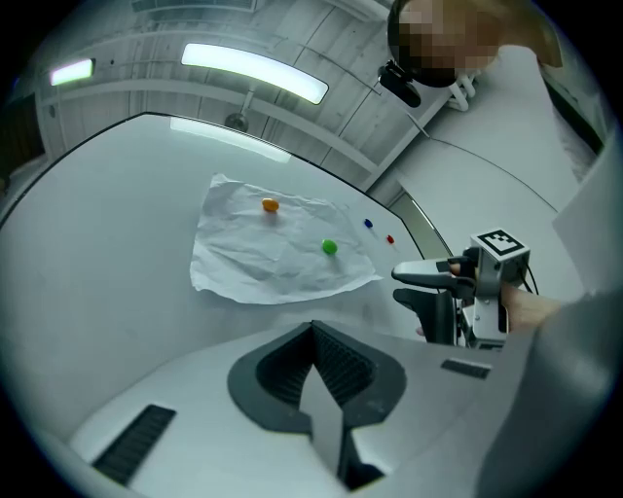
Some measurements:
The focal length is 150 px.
Quick one: depth of the point at column 300, row 306 (metres)? Roughly is fine. Reply in plain English. Answer: Maybe 0.17 m.
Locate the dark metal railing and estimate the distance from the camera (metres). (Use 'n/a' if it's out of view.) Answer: n/a
How far apart are the point at column 415, row 231 and the point at column 307, row 306 in real space, point to point (metres)? Roughly is fine. Reply in plain English. Answer: Approximately 1.67 m.
